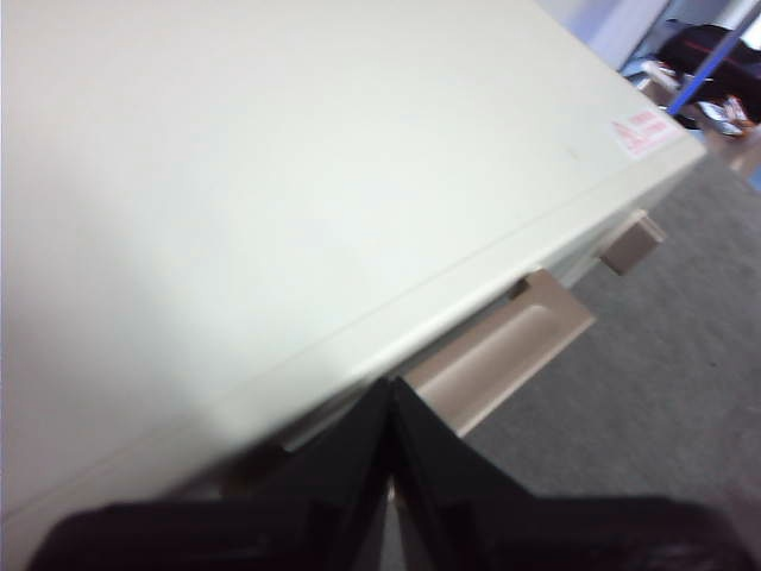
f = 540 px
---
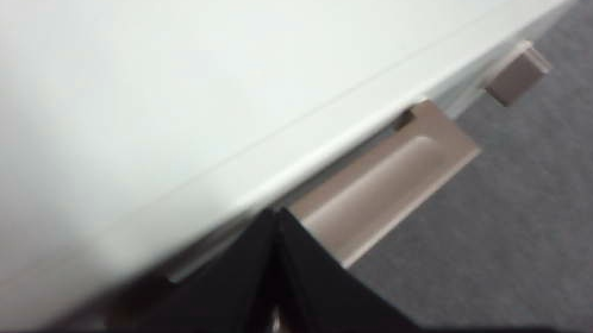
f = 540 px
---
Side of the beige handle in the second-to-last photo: right.
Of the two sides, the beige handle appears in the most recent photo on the right.
